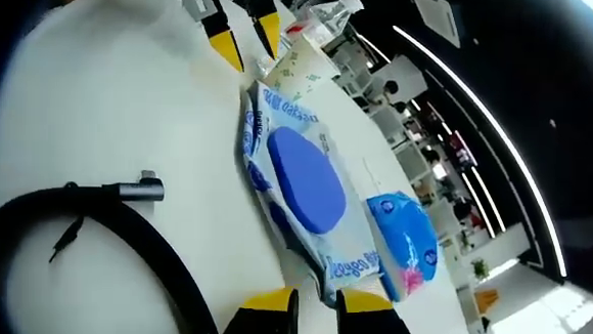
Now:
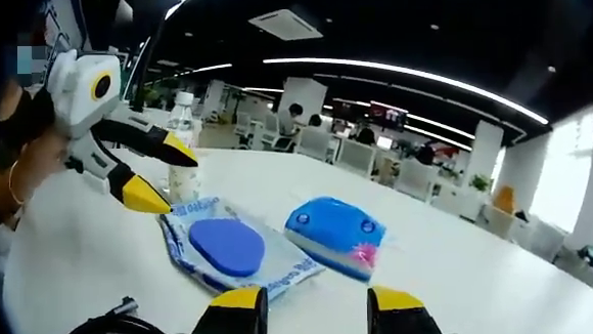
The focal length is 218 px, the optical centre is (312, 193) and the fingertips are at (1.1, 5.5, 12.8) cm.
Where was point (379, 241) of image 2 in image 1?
[430, 278]
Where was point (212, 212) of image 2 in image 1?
[303, 128]
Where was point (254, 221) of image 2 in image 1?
[342, 172]
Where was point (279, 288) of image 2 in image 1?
[350, 275]
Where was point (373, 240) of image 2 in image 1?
[426, 272]
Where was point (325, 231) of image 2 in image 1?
[398, 233]
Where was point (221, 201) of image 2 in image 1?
[319, 124]
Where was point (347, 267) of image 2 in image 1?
[390, 282]
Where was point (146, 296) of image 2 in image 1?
[183, 186]
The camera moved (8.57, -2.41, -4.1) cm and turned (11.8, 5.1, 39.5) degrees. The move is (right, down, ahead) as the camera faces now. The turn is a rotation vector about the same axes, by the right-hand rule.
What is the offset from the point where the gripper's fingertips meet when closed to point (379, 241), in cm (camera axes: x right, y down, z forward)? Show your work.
Same point in image 1: (430, 278)
Lens distortion: too large to triangulate
Depth ≈ 27.5 cm
Right of the camera ≈ 8.9 cm
Down from the camera ≈ 6.3 cm
Offset = (right, down, depth) - fingertips = (8.9, 6.3, 27.5) - (1.1, 5.5, 12.8) = (7.8, 0.8, 14.7) cm
Between the fingers? no
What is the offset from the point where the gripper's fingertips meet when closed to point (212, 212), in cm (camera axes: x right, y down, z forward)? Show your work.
Same point in image 1: (303, 128)
Lens distortion: too large to triangulate
Depth ≈ 28.6 cm
Right of the camera ≈ -14.4 cm
Down from the camera ≈ 2.6 cm
Offset = (right, down, depth) - fingertips = (-14.4, 2.6, 28.6) - (1.1, 5.5, 12.8) = (-15.5, -2.9, 15.8) cm
Between the fingers? no
